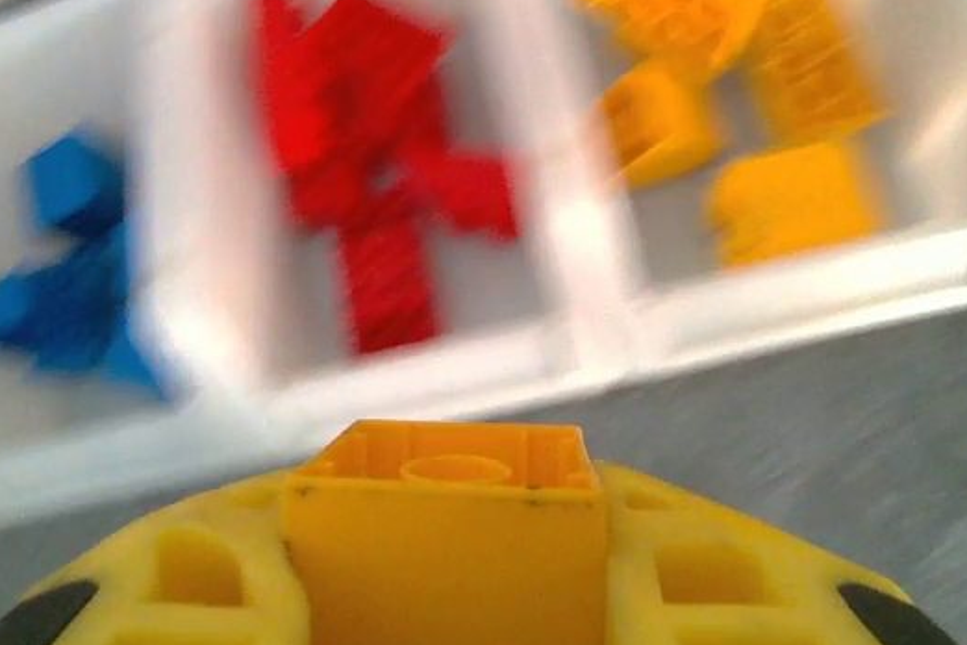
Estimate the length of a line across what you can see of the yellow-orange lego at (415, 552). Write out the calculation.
True size ≈ 3.0 cm
Opposite edges: (288, 552), (608, 552)
Size in pixels = 608 - 288 = 320 px
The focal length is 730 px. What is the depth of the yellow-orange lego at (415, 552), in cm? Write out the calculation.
Distance from the camera = focal length · true size / size in pixels = 730 · 3.0 / 320 = 6.8 cm
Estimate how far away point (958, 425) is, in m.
0.218
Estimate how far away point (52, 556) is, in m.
0.285
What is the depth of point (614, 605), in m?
0.060
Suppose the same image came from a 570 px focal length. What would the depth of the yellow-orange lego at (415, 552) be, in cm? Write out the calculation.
Distance from the camera = focal length · true size / size in pixels = 570 · 3.0 / 320 = 5.3 cm
